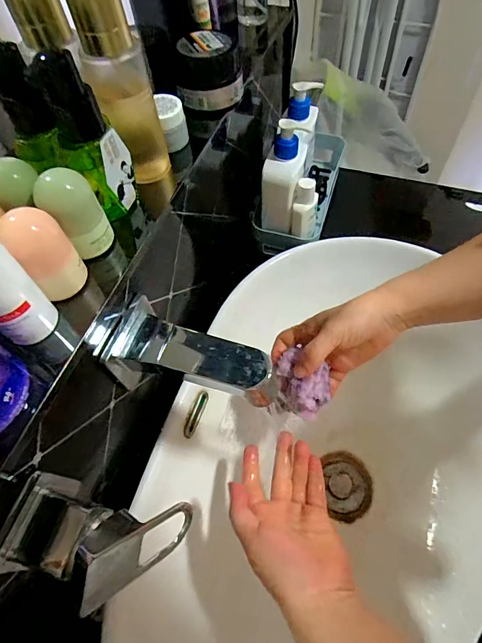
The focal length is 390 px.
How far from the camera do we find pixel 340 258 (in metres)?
0.526

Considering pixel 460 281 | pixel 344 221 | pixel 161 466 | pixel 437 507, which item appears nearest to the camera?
pixel 460 281

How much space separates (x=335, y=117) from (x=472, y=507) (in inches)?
30.94

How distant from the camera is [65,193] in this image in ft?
0.851

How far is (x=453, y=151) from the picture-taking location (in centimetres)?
158.8

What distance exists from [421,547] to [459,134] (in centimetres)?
165.1

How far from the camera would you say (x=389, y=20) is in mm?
1085

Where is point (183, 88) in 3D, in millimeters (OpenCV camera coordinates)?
(-56, -227, 372)

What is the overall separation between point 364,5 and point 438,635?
4.317 ft

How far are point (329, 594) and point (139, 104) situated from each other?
15.71 inches

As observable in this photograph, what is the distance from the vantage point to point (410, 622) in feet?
1.371

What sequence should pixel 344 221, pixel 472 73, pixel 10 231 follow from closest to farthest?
pixel 10 231, pixel 344 221, pixel 472 73

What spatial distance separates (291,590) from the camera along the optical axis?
315 millimetres

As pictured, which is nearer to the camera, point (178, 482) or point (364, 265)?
point (178, 482)

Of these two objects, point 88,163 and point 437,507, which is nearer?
point 88,163

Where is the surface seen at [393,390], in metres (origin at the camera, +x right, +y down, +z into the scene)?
(0.209, 0.093, 0.540)

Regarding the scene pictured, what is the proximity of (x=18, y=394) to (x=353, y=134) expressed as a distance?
93.4 cm

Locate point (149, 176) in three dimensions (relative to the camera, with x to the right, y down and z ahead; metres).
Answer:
(-0.079, -0.127, 0.339)

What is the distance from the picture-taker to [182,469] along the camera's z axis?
43.9cm

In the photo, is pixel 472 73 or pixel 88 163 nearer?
pixel 88 163

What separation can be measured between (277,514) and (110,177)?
0.328 metres

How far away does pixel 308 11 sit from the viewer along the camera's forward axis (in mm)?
1022

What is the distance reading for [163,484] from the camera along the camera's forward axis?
418 mm
